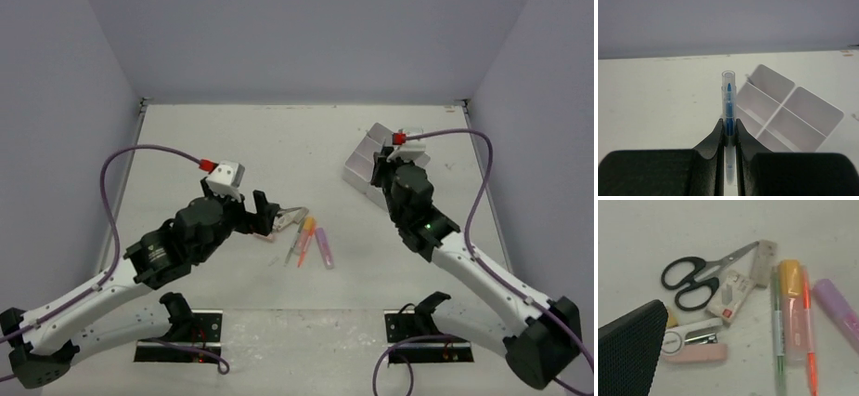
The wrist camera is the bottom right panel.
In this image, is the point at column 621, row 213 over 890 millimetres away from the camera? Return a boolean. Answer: false
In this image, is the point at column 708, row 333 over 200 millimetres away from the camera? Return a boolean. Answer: true
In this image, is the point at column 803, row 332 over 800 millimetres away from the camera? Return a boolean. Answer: false
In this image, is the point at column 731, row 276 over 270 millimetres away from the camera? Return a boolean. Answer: true
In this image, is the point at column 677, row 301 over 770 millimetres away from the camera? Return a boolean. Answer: false
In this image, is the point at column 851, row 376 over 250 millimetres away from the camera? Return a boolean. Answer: true
